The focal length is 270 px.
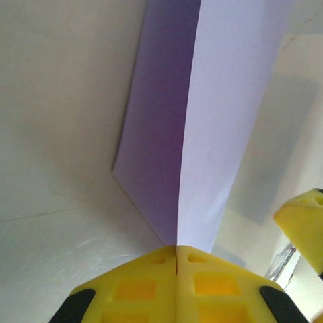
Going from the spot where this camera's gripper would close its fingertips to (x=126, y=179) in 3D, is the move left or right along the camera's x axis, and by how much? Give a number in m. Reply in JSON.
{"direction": "left", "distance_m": 0.018}

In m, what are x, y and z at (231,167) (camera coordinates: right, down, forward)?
(0.042, 0.003, 0.158)

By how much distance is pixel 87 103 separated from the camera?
7.6 centimetres

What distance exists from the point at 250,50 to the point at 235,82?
0.055 ft

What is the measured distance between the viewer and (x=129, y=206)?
0.346 feet

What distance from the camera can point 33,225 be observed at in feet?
0.256

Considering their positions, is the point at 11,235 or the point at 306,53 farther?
the point at 306,53

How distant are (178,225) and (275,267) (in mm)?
363

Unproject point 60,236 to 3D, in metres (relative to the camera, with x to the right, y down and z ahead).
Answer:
(-0.033, 0.024, 0.087)

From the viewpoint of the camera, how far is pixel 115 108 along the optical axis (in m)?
0.083

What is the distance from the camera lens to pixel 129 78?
82 millimetres

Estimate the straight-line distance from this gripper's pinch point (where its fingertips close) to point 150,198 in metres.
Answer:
0.027

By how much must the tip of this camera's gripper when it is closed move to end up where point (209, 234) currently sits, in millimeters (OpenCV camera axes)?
(26, 13, 79)

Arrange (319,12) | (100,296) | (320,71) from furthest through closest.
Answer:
(320,71) > (319,12) > (100,296)

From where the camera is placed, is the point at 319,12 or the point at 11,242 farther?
the point at 319,12

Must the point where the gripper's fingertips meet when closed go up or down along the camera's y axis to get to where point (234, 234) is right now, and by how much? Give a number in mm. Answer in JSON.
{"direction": "down", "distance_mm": 23}

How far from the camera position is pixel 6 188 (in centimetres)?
6.9

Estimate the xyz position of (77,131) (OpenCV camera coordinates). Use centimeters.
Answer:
(-2.4, -0.9, 7.7)

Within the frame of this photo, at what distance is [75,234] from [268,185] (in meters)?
0.184

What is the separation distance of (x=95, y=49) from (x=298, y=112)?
0.631 feet

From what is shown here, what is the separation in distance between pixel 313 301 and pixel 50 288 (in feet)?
2.507

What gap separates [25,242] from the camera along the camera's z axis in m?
0.079

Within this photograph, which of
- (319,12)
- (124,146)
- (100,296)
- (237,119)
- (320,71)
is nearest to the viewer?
(100,296)

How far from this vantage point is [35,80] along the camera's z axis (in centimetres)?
6.4

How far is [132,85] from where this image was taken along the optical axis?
0.083 metres

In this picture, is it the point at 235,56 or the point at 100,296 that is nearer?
the point at 100,296

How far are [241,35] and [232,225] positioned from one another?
0.447ft
